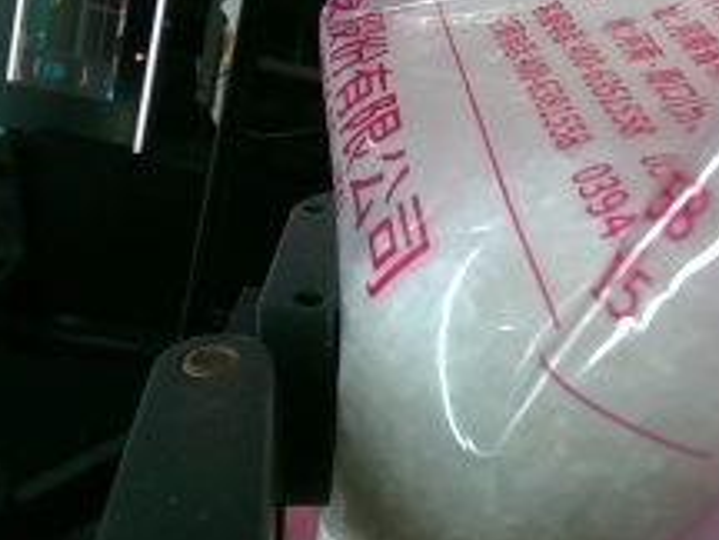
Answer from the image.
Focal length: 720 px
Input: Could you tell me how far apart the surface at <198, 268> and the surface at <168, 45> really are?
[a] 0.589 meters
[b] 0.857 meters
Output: a
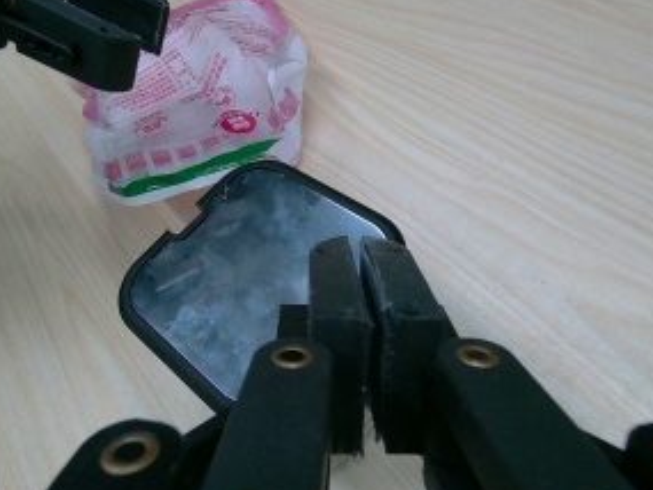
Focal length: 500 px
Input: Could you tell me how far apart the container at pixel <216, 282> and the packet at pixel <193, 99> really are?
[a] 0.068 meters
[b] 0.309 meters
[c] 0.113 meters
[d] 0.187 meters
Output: d
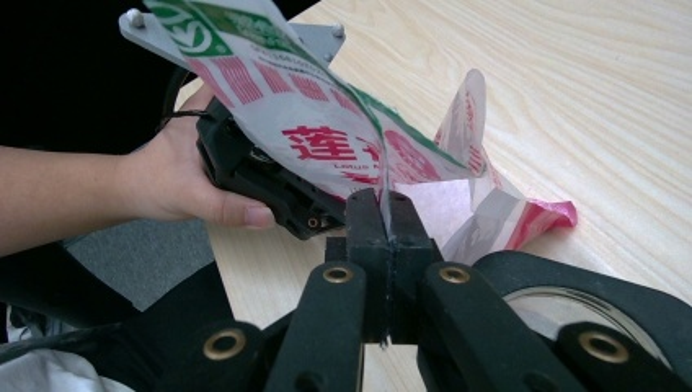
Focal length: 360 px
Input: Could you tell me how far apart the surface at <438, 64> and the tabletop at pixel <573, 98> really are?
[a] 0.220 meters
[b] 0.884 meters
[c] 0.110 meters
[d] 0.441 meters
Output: c
